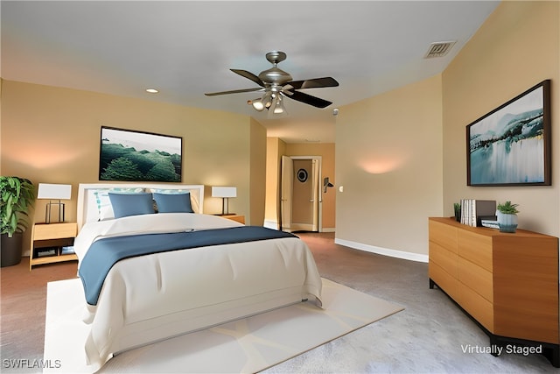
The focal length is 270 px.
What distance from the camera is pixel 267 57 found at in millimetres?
3041

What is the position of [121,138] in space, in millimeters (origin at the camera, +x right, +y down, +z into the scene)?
(-2615, -792, 4480)

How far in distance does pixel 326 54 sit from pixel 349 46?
0.91 feet

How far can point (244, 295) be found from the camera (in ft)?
7.23

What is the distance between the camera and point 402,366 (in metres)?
1.67

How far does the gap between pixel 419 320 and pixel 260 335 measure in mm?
1344

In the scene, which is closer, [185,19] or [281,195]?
[185,19]

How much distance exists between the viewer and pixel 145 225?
2910 millimetres

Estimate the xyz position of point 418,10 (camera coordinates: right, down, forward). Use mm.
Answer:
(1231, -1569, 2416)

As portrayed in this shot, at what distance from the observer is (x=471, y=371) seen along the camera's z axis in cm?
163

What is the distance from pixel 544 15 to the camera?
6.27 feet

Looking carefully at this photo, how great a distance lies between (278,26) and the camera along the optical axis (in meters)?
2.63

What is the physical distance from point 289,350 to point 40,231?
369 centimetres

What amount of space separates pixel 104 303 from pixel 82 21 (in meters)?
2.56

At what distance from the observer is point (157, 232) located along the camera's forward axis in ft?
9.52

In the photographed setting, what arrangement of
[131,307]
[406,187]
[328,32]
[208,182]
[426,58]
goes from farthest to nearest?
1. [208,182]
2. [406,187]
3. [426,58]
4. [328,32]
5. [131,307]

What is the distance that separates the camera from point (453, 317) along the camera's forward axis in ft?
7.63

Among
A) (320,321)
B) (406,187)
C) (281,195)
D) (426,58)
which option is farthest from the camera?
(281,195)

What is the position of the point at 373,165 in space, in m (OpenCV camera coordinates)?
(1.65, -0.39, 4.81)

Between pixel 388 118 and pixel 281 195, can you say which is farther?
pixel 281 195

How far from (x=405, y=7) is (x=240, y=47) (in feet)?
5.45

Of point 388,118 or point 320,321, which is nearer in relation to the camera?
point 320,321

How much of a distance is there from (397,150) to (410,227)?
1.25 metres
